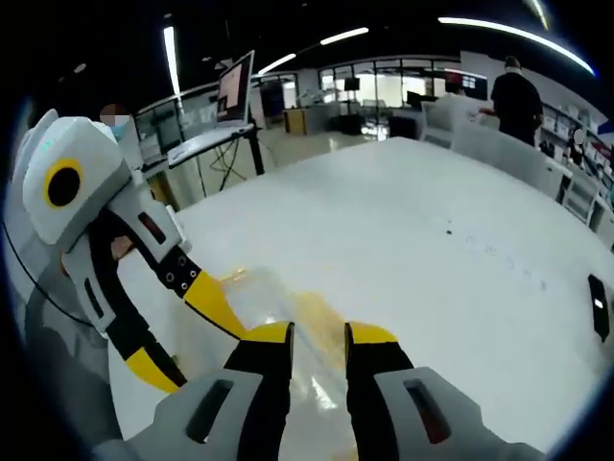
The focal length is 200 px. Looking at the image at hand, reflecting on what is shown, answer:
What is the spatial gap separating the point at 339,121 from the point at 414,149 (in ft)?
14.384

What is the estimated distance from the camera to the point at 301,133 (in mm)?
4396

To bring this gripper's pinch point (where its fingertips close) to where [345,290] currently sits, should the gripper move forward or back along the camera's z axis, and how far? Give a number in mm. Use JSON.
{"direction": "forward", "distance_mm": 104}

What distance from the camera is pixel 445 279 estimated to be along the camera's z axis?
21.9 centimetres

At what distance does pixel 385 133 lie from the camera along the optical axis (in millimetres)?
3940

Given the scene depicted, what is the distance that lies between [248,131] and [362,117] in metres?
4.626

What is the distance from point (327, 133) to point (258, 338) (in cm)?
510.4

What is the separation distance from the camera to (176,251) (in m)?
0.095

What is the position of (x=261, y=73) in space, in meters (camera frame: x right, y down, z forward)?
(-1.469, -4.382, 4.150)

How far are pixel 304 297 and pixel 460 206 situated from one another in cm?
36.2

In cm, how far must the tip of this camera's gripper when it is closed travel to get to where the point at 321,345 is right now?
7.7

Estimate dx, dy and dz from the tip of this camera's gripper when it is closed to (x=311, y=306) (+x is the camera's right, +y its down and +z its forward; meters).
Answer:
(-0.016, 0.027, 0.091)

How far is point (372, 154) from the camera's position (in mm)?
638

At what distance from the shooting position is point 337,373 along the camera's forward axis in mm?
155

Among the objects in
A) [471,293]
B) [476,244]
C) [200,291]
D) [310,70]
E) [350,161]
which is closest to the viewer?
[200,291]

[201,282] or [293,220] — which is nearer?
[201,282]

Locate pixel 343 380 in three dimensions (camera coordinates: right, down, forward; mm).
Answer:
(26, 133, 148)

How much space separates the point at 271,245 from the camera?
31.2 cm

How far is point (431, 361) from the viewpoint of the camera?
0.145 m

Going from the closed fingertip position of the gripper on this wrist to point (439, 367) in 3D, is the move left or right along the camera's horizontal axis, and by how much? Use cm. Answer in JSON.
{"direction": "right", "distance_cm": 10.9}

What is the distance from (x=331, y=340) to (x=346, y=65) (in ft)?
20.121

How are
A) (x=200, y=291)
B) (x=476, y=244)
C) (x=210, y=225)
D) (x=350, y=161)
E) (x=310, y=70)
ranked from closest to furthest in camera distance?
(x=200, y=291)
(x=476, y=244)
(x=210, y=225)
(x=350, y=161)
(x=310, y=70)

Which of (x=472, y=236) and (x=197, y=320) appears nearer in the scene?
(x=197, y=320)

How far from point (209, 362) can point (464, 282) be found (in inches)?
12.62

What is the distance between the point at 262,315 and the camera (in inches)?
8.42

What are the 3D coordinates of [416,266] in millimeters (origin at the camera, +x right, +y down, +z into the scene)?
(135, 44, 245)

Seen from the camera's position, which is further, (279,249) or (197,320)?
(279,249)
